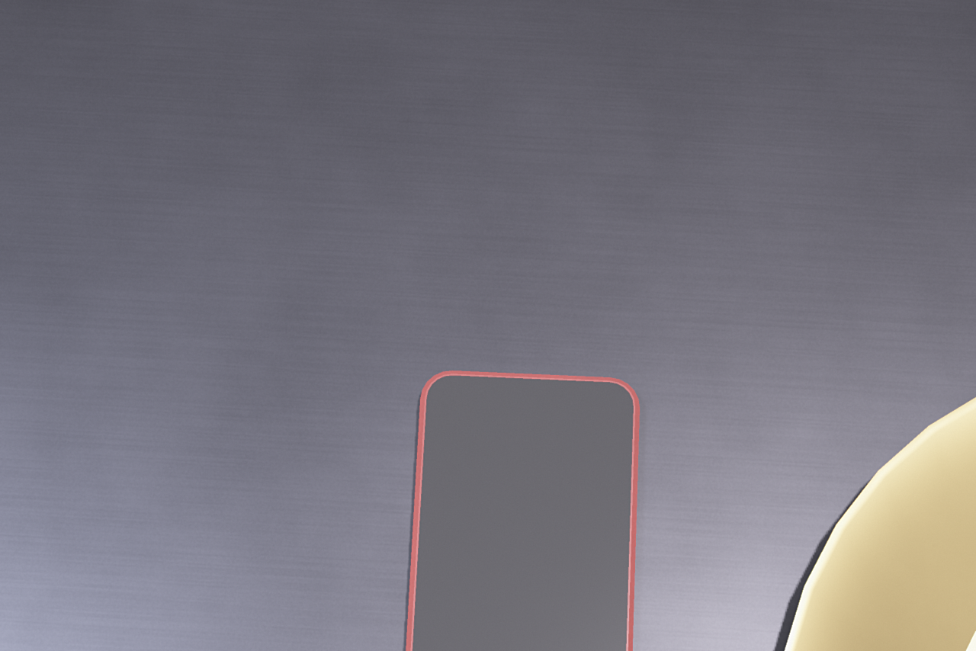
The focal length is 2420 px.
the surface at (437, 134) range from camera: 796 mm.
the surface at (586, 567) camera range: 744 mm.
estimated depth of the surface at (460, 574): 743 mm.
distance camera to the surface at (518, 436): 756 mm.
